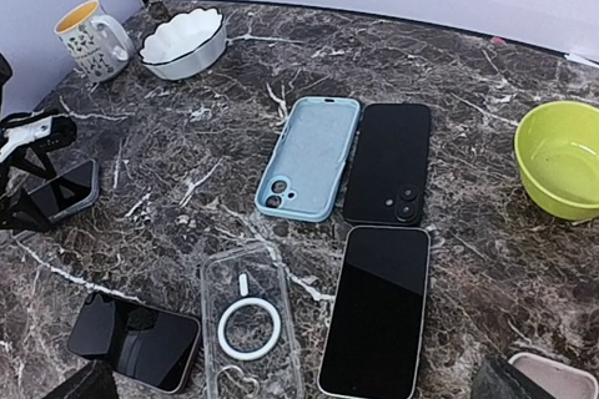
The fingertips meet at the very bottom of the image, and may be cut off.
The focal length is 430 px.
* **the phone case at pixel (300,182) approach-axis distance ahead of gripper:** 30.9 cm
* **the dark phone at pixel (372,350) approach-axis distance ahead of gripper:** 14.7 cm
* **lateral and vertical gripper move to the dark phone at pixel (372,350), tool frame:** right by 5.6 cm, down by 15.6 cm
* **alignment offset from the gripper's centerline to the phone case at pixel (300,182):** right by 0.3 cm, down by 9.9 cm
